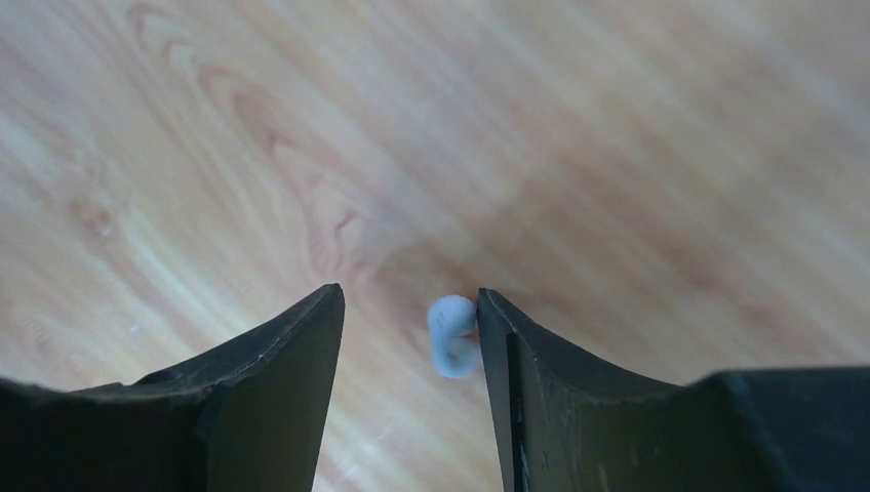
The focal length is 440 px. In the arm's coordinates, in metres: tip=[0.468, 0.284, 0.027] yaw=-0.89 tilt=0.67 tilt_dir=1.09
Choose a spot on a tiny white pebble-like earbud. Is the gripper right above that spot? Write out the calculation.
Tiny white pebble-like earbud: pixel (451, 318)
Going straight down, the gripper lands at: (422, 285)
Gap right in the image ≈ 0.012 m
Gap up in the image ≈ -0.009 m
Image right, in the arm's axes = (cos(yaw), sin(yaw)) = (cos(-0.89), sin(-0.89)) = (0.629, -0.777)
Image up, in the arm's axes = (-sin(yaw), cos(yaw)) = (0.777, 0.629)
Move = gap right × image right + gap up × image up = 0.012 × (0.629, -0.777) + (-0.009) × (0.777, 0.629) = (0.001, -0.015) m
Goal = tip + move = (0.468, 0.284) + (0.001, -0.015) = (0.469, 0.269) m
Length of the move = √(0.001² + (-0.015)²) = 0.015 m
Lined up (within 0.02 m)? 0.015 < 0.02, so yes
